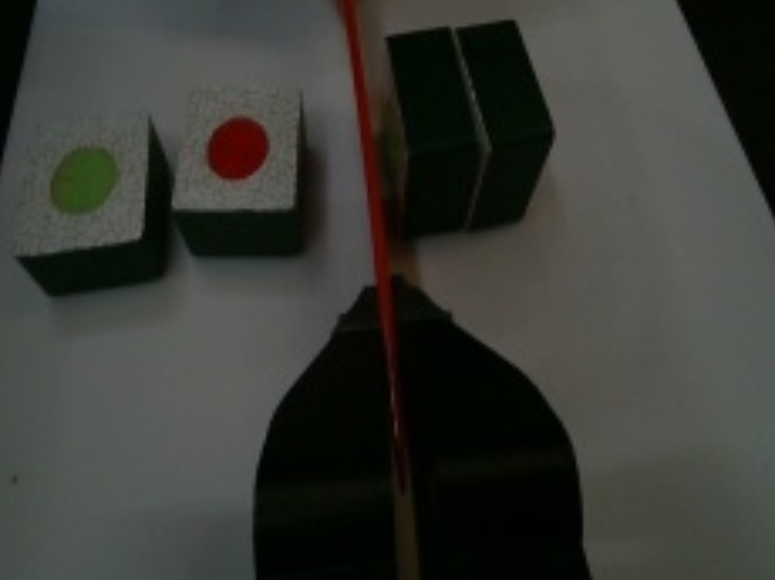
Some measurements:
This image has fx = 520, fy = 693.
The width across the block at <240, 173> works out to 3.7 cm.
